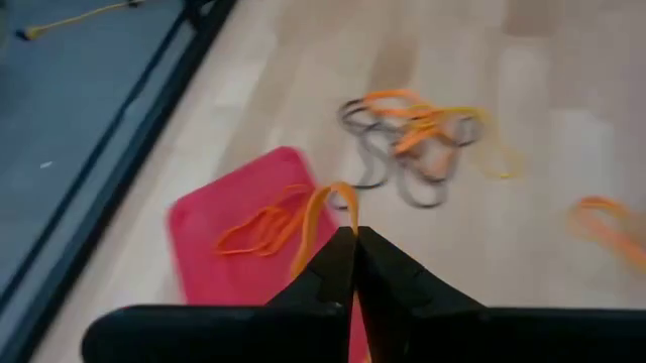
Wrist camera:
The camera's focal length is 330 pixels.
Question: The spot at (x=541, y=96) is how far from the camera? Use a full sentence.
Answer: The range from the camera to the spot at (x=541, y=96) is 32.4 cm.

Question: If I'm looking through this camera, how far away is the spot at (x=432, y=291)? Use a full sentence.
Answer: Along the camera's viewing axis, the spot at (x=432, y=291) is 6.3 cm out.

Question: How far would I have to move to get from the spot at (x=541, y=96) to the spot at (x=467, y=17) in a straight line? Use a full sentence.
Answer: In the real scene, the spot at (x=541, y=96) and the spot at (x=467, y=17) are separated by 14.2 cm, point to point.

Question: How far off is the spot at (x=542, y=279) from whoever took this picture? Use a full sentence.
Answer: In this image, the depth of the spot at (x=542, y=279) is roughly 25.1 cm.

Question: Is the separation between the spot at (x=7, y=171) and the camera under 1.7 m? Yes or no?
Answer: yes

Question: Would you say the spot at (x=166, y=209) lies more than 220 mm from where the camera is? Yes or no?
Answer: yes

